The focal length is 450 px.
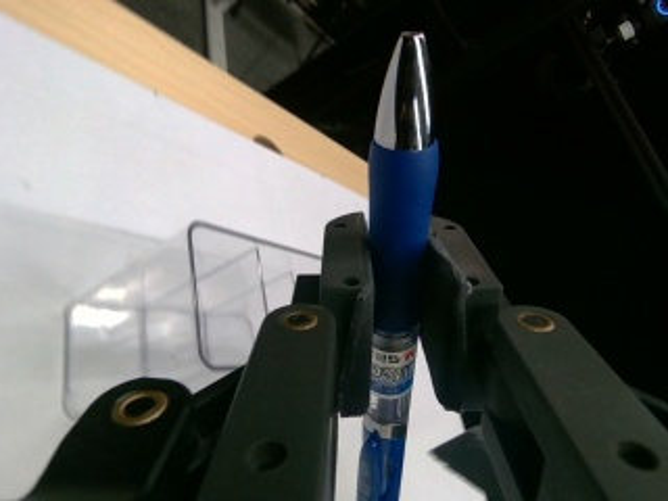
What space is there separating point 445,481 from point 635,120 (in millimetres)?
953

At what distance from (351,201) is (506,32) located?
0.94 m

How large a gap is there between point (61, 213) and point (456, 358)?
24.9cm

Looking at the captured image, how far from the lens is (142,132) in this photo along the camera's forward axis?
32.6 centimetres

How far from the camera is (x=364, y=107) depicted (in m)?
1.32

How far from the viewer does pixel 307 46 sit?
7.001 feet

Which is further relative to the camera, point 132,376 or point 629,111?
point 629,111

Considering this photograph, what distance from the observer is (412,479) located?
42.4cm

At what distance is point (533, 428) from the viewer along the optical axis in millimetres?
59

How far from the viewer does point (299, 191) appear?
45.7cm

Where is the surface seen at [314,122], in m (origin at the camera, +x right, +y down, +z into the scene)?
(-0.059, -0.394, 1.396)

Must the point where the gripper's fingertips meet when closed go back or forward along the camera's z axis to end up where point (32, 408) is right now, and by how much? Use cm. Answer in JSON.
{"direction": "forward", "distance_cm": 10.1}

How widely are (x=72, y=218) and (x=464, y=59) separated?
121.8cm

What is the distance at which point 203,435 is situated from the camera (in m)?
0.07

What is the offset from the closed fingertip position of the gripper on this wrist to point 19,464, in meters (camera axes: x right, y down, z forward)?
(-0.150, 0.089, 0.089)

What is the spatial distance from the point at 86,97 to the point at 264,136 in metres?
0.20

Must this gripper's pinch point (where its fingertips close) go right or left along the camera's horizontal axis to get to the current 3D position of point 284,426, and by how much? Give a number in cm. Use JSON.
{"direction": "left", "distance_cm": 2.2}

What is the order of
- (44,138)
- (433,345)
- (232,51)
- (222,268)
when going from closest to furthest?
(433,345)
(222,268)
(44,138)
(232,51)

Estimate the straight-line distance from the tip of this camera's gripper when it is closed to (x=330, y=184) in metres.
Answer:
0.41

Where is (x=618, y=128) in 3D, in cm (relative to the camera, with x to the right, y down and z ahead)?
(66.8, -28.6, 101.9)

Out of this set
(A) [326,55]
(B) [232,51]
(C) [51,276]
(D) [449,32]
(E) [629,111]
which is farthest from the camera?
(B) [232,51]

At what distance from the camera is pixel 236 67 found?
62.44 inches

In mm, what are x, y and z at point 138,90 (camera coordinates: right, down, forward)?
(-142, -117, 338)

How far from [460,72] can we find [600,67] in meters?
0.35

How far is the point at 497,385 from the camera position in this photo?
75 mm

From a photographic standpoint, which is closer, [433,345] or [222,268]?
[433,345]

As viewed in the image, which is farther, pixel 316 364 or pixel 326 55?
pixel 326 55
